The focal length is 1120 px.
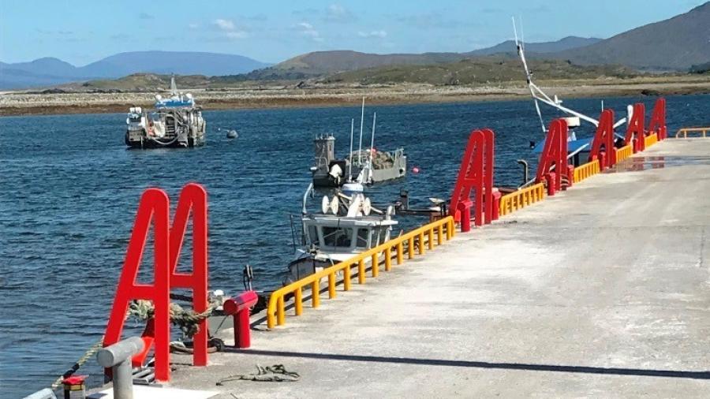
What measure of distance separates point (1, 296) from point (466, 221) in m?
13.7

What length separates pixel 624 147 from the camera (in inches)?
1897

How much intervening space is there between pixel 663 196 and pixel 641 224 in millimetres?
6424

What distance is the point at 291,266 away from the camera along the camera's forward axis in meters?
28.1

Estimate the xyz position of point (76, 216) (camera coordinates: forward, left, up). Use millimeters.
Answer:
(54562, 13578, -828)

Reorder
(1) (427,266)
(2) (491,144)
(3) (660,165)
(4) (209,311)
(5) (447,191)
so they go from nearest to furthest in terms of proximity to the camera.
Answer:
(4) (209,311)
(1) (427,266)
(2) (491,144)
(3) (660,165)
(5) (447,191)

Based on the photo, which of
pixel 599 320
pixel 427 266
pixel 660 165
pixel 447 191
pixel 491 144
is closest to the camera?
pixel 599 320

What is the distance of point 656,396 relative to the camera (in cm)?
1256

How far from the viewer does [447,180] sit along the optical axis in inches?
2687

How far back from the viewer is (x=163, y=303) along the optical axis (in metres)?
13.3

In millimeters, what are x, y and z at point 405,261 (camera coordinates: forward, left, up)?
(22453, -1007, -1244)

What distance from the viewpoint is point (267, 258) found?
37594 millimetres

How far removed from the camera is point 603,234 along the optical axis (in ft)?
83.3

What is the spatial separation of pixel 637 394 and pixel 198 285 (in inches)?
211

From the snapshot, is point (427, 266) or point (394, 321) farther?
point (427, 266)

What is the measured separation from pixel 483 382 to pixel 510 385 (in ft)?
1.11

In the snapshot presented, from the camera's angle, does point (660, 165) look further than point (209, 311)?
Yes

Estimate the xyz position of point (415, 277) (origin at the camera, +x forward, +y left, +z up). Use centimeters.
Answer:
(2050, -111, -143)

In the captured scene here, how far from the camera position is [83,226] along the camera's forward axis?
1957 inches

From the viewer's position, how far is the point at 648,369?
13688 mm

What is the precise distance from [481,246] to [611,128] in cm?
2048

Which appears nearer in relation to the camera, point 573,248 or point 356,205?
point 573,248

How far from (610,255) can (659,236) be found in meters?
3.00
